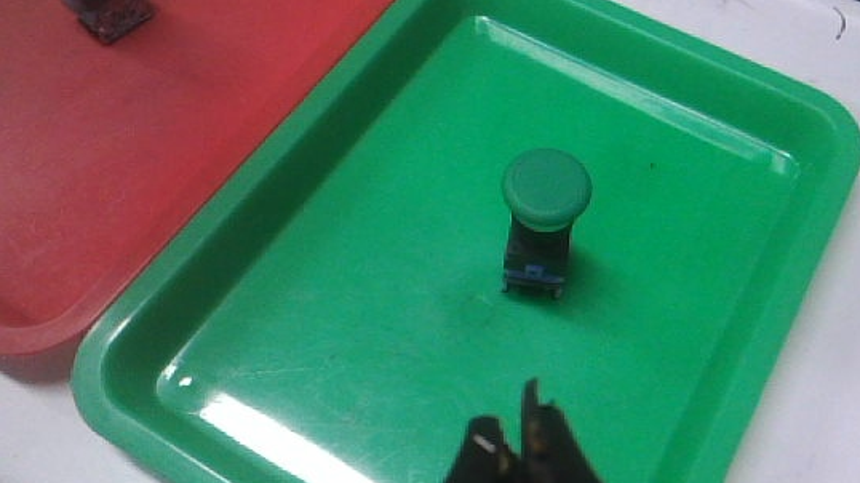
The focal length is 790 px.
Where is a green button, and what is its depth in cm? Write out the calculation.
Location: (545, 186)
Endpoints: (516, 158), (575, 217)
Span in the image = √((575 − 516)² + (217 − 158)²) = 83 px
Real span ≈ 3.6 cm
Distance from the camera = focal length × real span / span in the image = 790 × 3.6 / 83 = 34.3 cm
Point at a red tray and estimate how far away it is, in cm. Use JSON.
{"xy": [119, 135], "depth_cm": 41.7}
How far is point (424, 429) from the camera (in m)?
0.35
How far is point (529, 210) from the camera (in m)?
0.32
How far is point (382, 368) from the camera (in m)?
0.36
